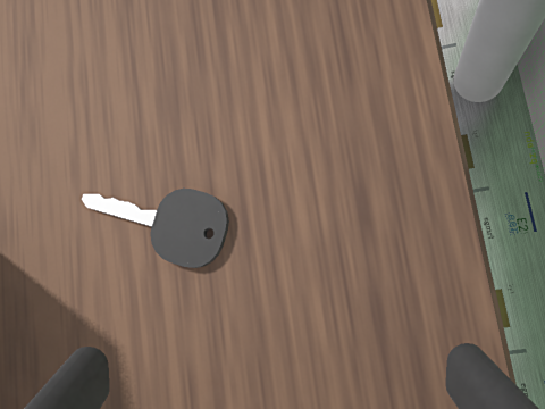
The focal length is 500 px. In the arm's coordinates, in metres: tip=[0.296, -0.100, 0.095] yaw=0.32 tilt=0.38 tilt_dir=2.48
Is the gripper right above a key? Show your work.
Key: at (177, 224)
Where the gripper would land: (296, 357)
Error right in the picture: about -0.043 m
Error up in the picture: about 0.046 m
Picture right, in the arm's axes = (cos(yaw), sin(yaw)) = (cos(0.32), sin(0.32)) = (0.949, 0.315)
Picture up, in the arm's axes = (-sin(yaw), cos(yaw)) = (-0.315, 0.949)
Move = error right * picture right + error up * picture up = -0.043 * (0.949, 0.315) + 0.046 * (-0.315, 0.949) = (-0.055, 0.030) m
Goal = tip + move = (0.296, -0.100) + (-0.055, 0.030) = (0.241, -0.070) m
Distance to move = sqrt((-0.055)^2 + 0.030^2) = 0.063 m
Lined up (within 0.02 m)? 0.063 >= 0.02, so no
